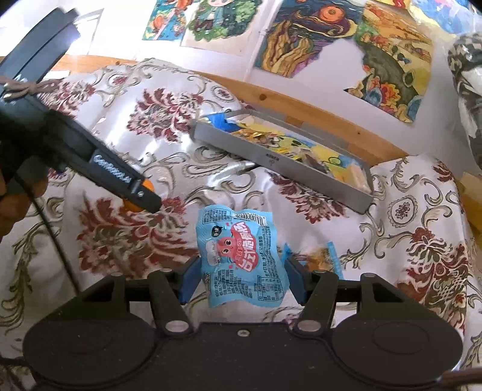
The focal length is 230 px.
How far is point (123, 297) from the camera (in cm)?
6.6
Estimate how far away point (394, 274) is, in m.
0.233
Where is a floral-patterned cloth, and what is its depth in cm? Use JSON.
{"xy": [412, 238], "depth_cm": 25.6}
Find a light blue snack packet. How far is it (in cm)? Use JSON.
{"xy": [241, 265], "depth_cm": 13.5}
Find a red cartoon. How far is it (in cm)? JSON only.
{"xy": [240, 247], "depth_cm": 14.4}
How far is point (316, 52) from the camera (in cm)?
54.2
